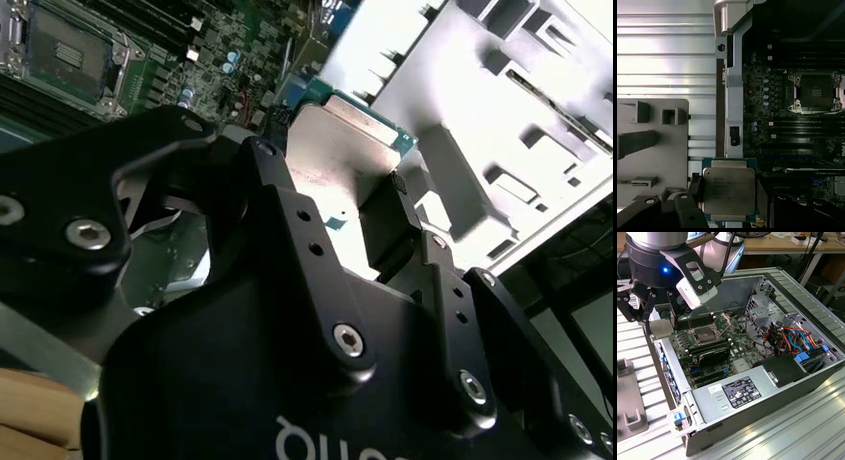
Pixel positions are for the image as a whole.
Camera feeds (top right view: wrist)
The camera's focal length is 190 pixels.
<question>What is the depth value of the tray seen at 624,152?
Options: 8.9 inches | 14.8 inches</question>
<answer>8.9 inches</answer>
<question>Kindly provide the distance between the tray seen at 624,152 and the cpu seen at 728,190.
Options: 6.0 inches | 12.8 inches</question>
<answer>6.0 inches</answer>
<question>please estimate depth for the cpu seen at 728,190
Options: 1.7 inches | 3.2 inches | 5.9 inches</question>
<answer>5.9 inches</answer>
